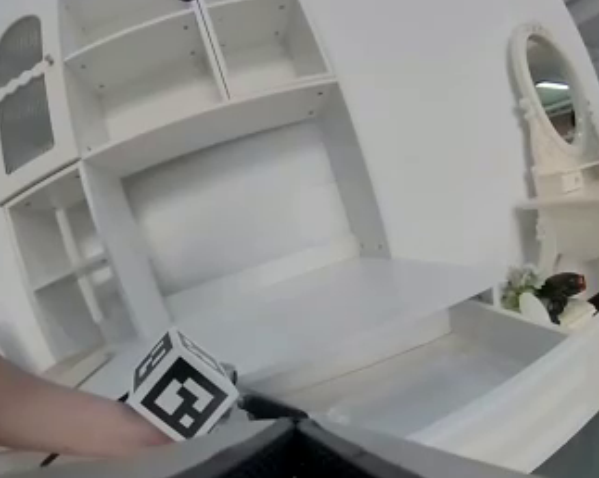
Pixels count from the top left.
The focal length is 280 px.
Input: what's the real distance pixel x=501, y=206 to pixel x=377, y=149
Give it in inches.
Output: 24.3 in
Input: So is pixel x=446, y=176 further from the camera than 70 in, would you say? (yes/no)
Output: No
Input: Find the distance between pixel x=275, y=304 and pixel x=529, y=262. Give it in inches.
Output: 48.3 in
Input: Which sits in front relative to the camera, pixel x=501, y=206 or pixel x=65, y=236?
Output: Pixel x=65, y=236
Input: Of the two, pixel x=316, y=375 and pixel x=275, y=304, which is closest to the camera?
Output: Pixel x=316, y=375
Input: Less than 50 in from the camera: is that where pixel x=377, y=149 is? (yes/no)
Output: Yes
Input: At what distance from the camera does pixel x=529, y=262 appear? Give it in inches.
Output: 43.5 in
